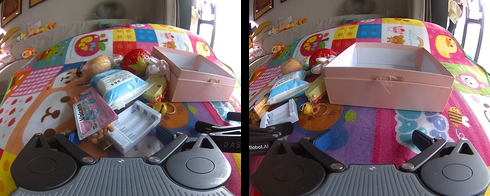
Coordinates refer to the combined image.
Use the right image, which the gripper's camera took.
(1) Relative to the surface at 348,152, how far back does the surface at 458,98 sit?
Solution: Approximately 8.1 centimeters
(2) Roughly how far is the big pink cardboard box at 388,83 from the colourful play mat at 370,122 in the actual scene?
Solution: Approximately 6.1 centimeters
(3) Give the depth of the big pink cardboard box at 388,83 relative to the camera.
Solution: Approximately 16.1 centimeters
(4) nearer the camera? the colourful play mat at 370,122 or the surface at 365,65
Solution: The colourful play mat at 370,122
(5) Which is farther away in this picture, the surface at 451,61 or the surface at 427,109?
Solution: The surface at 451,61
(6) Camera distance of the surface at 393,48?
Solution: Approximately 31.1 centimeters
(7) Check: the surface at 464,124 nearer than 8 centimeters to camera?
Solution: Nope
